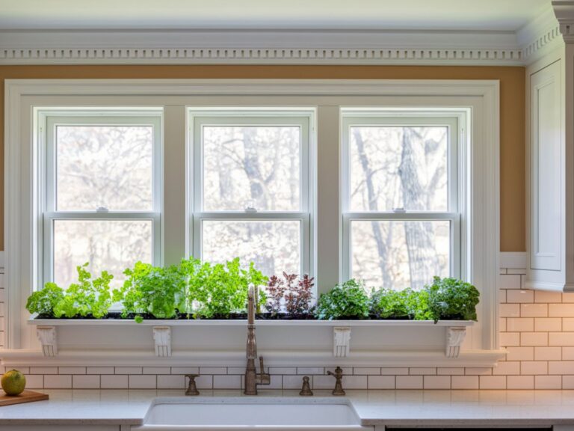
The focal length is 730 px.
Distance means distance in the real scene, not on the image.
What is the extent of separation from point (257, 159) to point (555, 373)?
63.9 inches

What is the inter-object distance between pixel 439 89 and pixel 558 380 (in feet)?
4.53

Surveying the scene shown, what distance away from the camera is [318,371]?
10.4 ft

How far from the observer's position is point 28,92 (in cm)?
311

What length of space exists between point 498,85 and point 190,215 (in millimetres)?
1473

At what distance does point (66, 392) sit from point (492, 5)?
92.5 inches

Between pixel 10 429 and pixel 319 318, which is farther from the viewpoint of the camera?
pixel 319 318

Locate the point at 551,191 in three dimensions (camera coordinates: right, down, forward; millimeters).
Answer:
(1068, -95, 3002)

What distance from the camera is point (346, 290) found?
3108 millimetres

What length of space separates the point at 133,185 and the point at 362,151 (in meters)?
1.06

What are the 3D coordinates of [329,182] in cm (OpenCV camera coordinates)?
(19, -14, 320)

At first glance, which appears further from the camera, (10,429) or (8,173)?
(8,173)

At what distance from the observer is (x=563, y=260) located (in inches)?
113

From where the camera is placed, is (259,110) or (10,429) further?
(259,110)

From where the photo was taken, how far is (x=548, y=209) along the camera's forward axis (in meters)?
3.03

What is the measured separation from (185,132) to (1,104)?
81 centimetres

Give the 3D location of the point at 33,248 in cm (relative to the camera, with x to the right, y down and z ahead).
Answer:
(-111, 15, 312)

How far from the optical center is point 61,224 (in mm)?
3252

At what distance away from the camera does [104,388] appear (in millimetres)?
3129

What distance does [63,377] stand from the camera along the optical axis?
3122 millimetres

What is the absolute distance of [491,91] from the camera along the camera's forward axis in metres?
3.23
